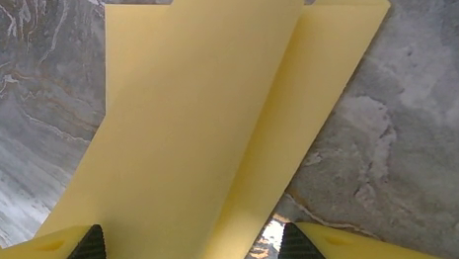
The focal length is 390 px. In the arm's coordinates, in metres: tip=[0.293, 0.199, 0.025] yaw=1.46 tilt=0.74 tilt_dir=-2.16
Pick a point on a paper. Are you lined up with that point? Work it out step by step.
Paper: at (153, 178)
Going straight down, the gripper lands at: (203, 236)
Gap right in the image: about -0.011 m
Gap up in the image: about 0.015 m
Image right, in the arm's axes = (cos(yaw), sin(yaw)) = (cos(1.46), sin(1.46)) = (0.111, 0.994)
Image up, in the arm's axes = (-sin(yaw), cos(yaw)) = (-0.994, 0.111)
Move = gap right * image right + gap up * image up = -0.011 * (0.111, 0.994) + 0.015 * (-0.994, 0.111) = (-0.016, -0.009) m
Goal = tip + move = (0.293, 0.199) + (-0.016, -0.009) = (0.277, 0.190) m
Distance to move = sqrt((-0.016)^2 + (-0.009)^2) = 0.018 m
Lined up (within 0.02 m)? 0.018 < 0.02, so yes
